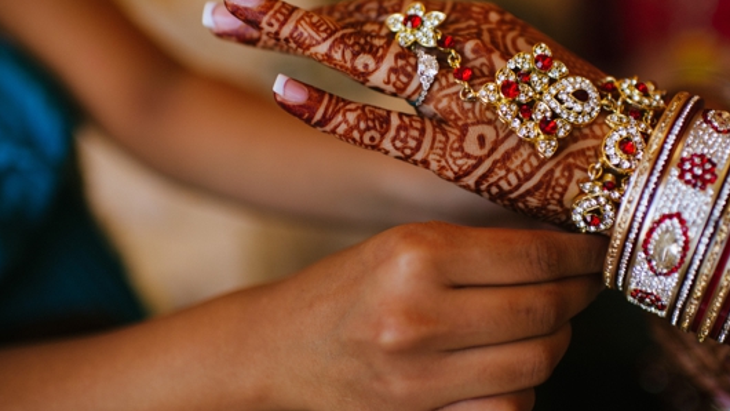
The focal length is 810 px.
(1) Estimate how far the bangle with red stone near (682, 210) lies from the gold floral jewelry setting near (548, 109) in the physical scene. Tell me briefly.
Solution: 5.3 cm
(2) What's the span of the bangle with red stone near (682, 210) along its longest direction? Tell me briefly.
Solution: 6.6 cm or so.
